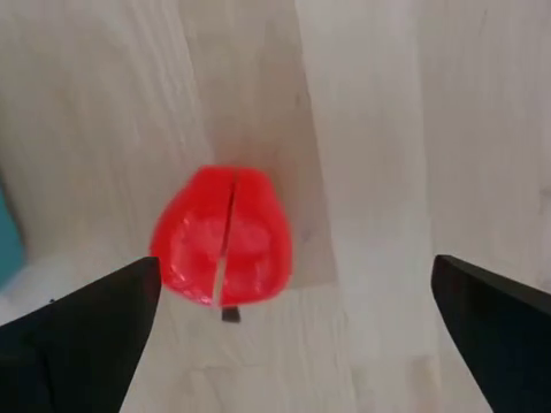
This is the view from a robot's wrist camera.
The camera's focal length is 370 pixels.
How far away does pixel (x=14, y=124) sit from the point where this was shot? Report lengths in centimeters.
17.3
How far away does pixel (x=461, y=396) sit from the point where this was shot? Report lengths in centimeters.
20.8
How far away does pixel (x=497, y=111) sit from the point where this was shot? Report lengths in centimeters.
15.9
